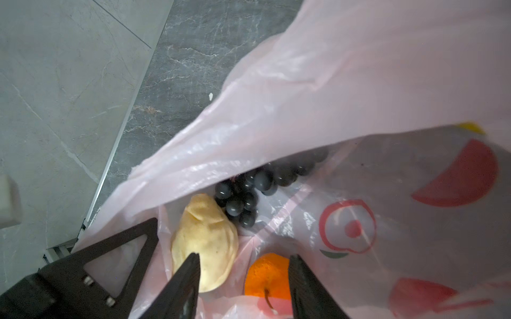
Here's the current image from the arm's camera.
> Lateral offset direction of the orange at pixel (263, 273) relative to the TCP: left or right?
right
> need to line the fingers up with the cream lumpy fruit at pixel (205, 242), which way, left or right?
left
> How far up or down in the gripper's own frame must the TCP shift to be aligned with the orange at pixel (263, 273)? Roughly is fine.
7 centimetres down
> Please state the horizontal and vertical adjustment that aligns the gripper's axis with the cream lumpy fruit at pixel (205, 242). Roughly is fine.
3 centimetres left and 5 centimetres down
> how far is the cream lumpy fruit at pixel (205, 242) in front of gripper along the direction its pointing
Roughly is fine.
5 centimetres
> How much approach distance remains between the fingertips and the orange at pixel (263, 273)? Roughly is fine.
4 centimetres
